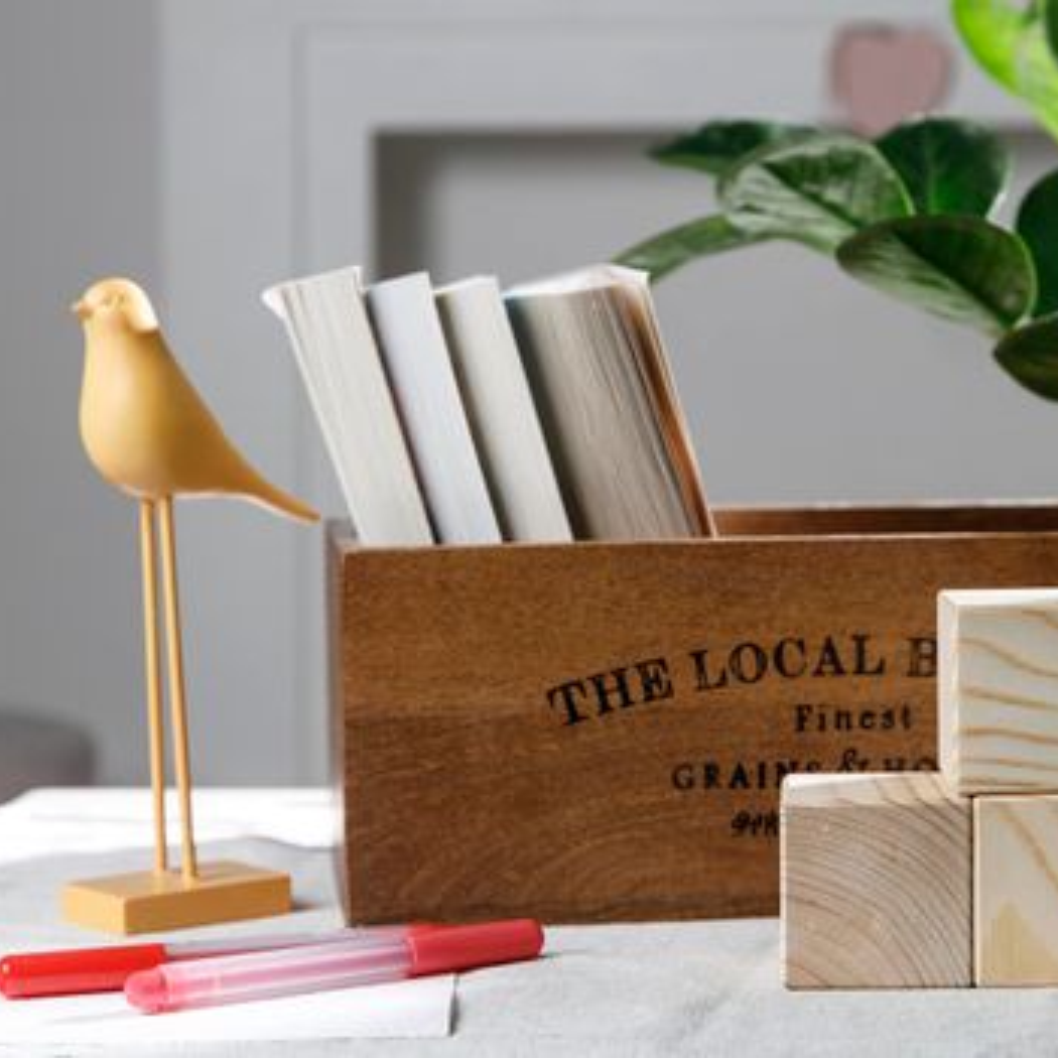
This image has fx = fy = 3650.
- What depth does the camera see the bird figurine stand at (inches)?
- 41.5 inches
- How far do you reckon the wooden crate at (720, 687) is from the white book at (355, 406) (inches)?
- 5.3 inches
- How far into the scene is the pink marker at (334, 965), counting from the camera (inches)?
- 38.0 inches
- Camera distance of the white book at (355, 406) (inches)?
- 42.0 inches
- Along the viewing direction, how far away is the light wood cube at (875, 881) (inches)?
- 38.2 inches
- What's the range from the camera to the wooden crate (inches)?
- 41.5 inches
